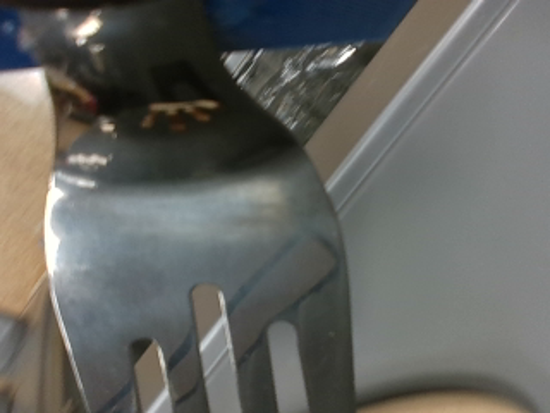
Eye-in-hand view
(1) Is the surface at (421, 264) nearer than 130 mm to the camera or not?
Solution: No
(2) Need to know the nearer one: the surface at (526, 116) or the surface at (260, 76).
Solution: The closer one is the surface at (526, 116).
(3) What's the distance to the surface at (380, 193) from the camera position? (Unit: mm)
Solution: 175 mm.
(4) Range to the surface at (476, 164)? (Unit: mm)
Solution: Its depth is about 178 mm.
